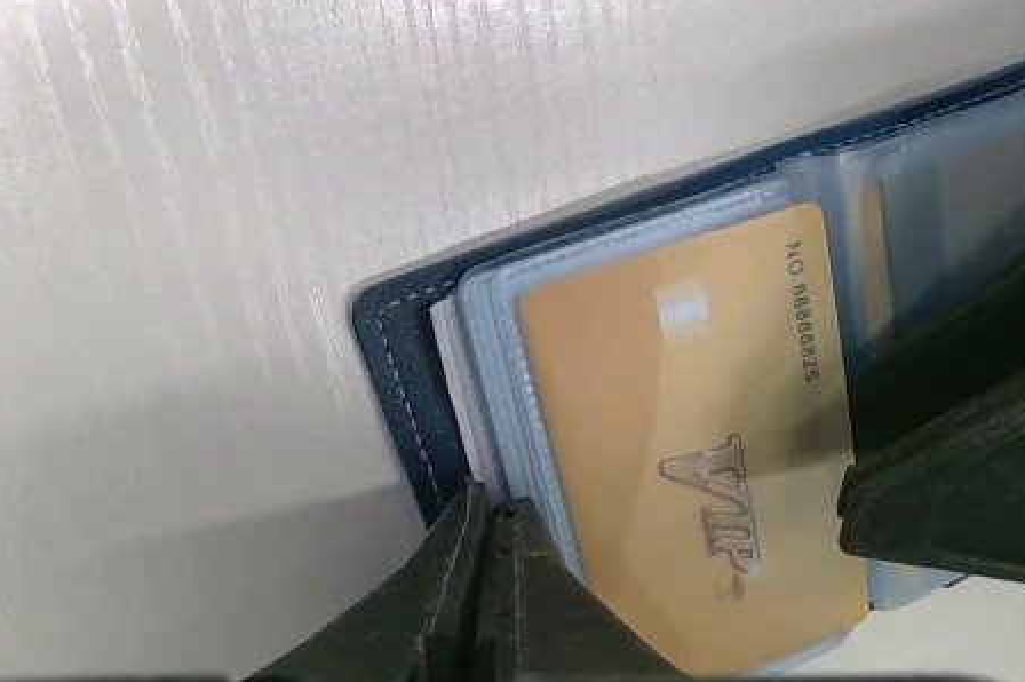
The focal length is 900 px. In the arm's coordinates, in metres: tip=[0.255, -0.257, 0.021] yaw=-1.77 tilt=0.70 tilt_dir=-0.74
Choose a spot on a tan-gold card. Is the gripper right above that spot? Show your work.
Tan-gold card: at (689, 365)
Going straight down, the gripper lands at: (481, 502)
Error right in the picture: about 0.033 m
Error up in the picture: about 0.025 m
Picture right, in the arm's axes = (cos(yaw), sin(yaw)) = (cos(-1.77), sin(-1.77)) = (-0.198, -0.980)
Picture up, in the arm's axes = (-sin(yaw), cos(yaw)) = (0.980, -0.198)
Move = error right * picture right + error up * picture up = 0.033 * (-0.198, -0.980) + 0.025 * (0.980, -0.198) = (0.018, -0.037) m
Goal = tip + move = (0.255, -0.257) + (0.018, -0.037) = (0.273, -0.294) m
Length of the move = sqrt(0.018^2 + (-0.037)^2) = 0.041 m
Lined up (within 0.02 m)? 0.041 >= 0.02, so no
